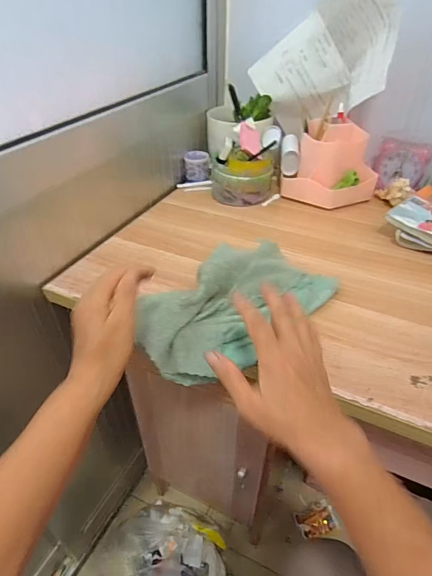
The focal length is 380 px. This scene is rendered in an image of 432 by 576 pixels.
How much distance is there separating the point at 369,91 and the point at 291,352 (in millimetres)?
556

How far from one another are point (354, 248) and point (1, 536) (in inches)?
23.67

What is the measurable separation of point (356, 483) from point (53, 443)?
9.71 inches

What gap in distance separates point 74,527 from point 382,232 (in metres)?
0.917

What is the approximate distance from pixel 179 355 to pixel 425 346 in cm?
29.4

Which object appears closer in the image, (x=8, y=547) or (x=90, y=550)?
(x=8, y=547)

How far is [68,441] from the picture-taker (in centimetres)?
31.2

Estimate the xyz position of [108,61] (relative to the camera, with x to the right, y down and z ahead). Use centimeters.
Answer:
(-16.8, -34.5, 64.7)

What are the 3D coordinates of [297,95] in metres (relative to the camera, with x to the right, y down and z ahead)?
(0.162, -0.368, 0.812)

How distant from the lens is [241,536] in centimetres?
91.3

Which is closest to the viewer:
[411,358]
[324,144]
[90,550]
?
[411,358]

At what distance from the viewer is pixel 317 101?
0.822 m

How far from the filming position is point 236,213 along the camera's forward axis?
28.42 inches

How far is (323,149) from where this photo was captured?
73.0 centimetres

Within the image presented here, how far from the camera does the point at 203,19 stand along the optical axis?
2.579 ft

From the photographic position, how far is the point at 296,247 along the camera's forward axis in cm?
64.6

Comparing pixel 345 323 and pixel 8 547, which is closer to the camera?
pixel 8 547

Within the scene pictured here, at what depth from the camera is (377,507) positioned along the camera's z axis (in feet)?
0.892

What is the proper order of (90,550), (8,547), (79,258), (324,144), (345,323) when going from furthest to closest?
(90,550)
(324,144)
(79,258)
(345,323)
(8,547)

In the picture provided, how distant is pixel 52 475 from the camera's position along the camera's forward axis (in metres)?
0.297

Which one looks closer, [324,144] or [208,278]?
[208,278]

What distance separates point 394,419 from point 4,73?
596mm

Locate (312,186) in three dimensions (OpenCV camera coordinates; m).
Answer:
(0.178, -0.175, 0.731)
